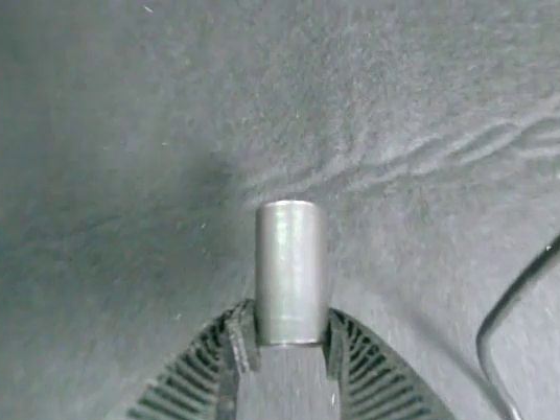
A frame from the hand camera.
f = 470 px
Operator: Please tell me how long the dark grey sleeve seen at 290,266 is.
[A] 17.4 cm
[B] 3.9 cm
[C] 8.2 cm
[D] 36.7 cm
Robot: [B]
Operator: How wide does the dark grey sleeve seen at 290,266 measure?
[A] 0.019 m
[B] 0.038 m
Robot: [A]
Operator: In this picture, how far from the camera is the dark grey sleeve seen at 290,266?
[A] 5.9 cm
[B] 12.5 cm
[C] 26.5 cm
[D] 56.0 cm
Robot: [B]
